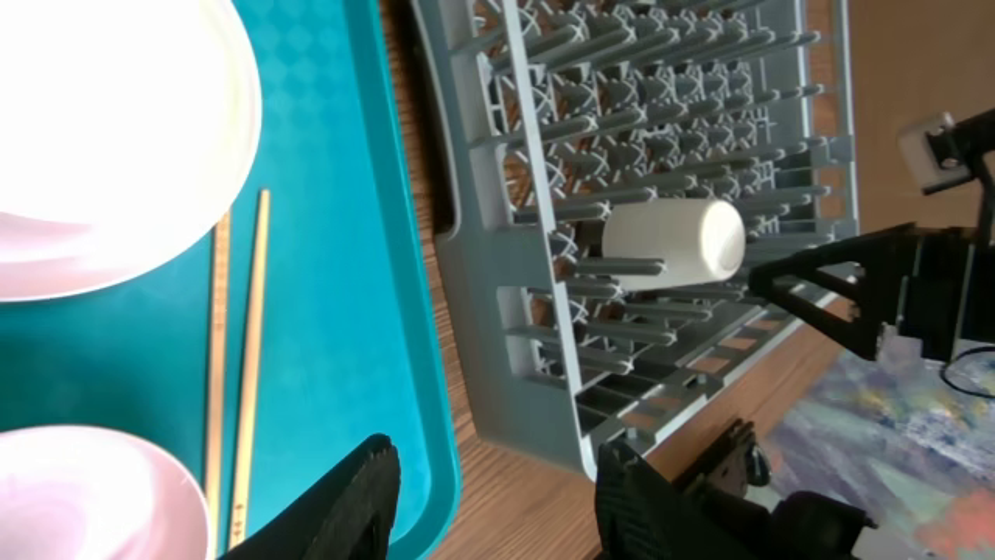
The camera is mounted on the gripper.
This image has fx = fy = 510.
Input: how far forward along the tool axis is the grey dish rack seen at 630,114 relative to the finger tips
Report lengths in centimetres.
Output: Around 27.9 cm
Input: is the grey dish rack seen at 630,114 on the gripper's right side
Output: Yes
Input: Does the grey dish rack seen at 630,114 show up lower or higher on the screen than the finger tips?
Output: Higher
